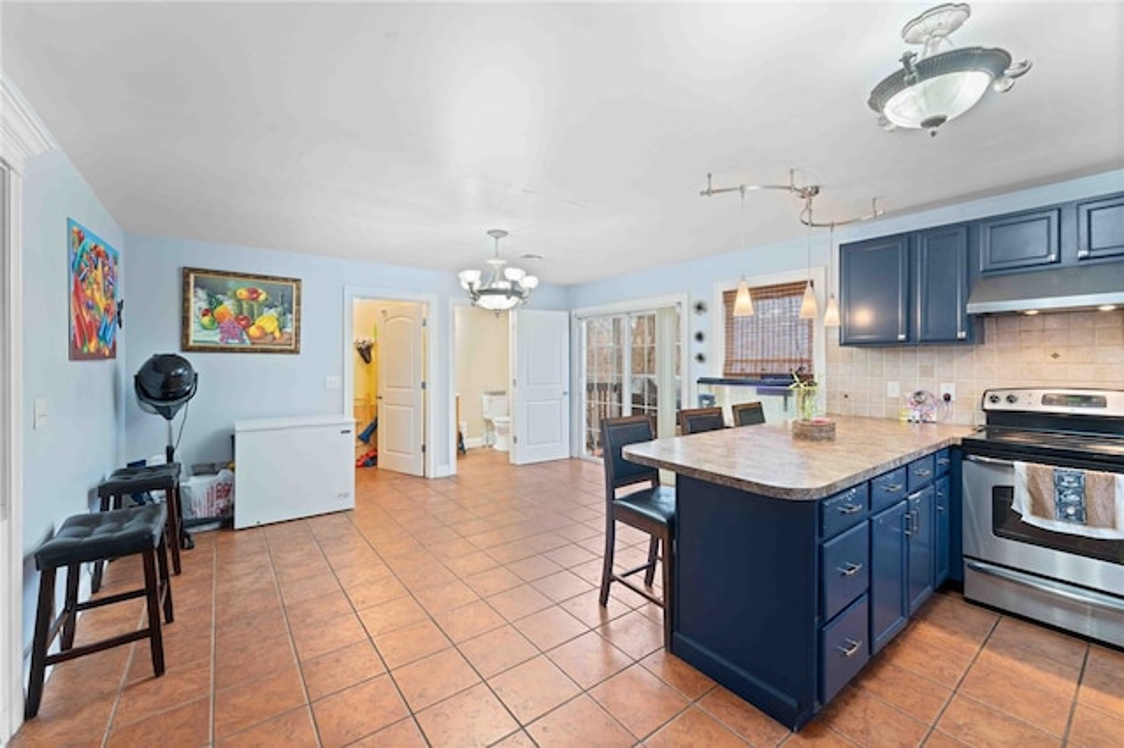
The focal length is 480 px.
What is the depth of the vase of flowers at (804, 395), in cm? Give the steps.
Endpoints: (804, 373), (802, 421)
Real size ≈ 28.0 cm
Apparent size = √((804 - 802)² + (421 - 373)²) = 48 px
Distance = focal length × real size / apparent size = 480 × 28.0 / 48 = 280.0 cm
